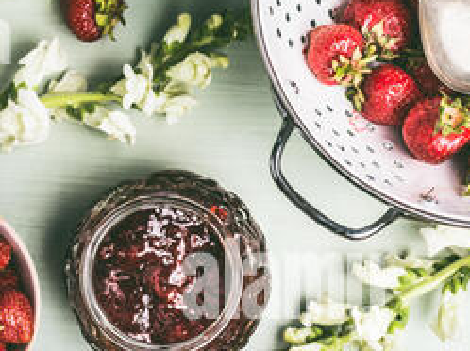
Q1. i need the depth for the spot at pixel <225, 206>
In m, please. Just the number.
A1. 0.735

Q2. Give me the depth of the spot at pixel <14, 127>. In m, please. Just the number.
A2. 0.729

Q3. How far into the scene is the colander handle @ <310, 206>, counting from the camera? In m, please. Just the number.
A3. 0.702

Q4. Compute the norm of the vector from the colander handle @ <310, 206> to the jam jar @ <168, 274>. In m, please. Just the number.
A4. 0.081

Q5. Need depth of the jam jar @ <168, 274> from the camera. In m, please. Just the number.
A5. 0.713

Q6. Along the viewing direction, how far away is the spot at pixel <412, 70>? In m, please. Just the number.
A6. 0.730

